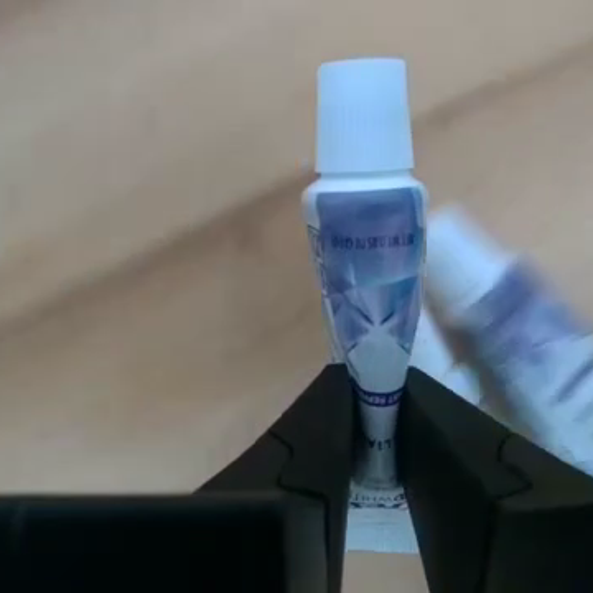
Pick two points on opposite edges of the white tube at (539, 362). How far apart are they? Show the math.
Actual size ≈ 2.6 cm
Endpoints: (508, 394), (580, 322)
Size in the image = √((580 - 508)² + (394 - 322)²) = 102 px
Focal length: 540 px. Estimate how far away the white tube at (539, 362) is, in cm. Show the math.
Distance from the camera = focal length · actual size / size in the image = 540 · 2.6 / 102 = 13.8 cm
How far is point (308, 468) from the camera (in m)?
0.065
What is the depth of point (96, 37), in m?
0.136
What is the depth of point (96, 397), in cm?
14.0
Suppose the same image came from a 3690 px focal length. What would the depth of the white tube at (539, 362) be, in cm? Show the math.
Distance from the camera = focal length · actual size / size in the image = 3690 · 2.6 / 102 = 94.1 cm
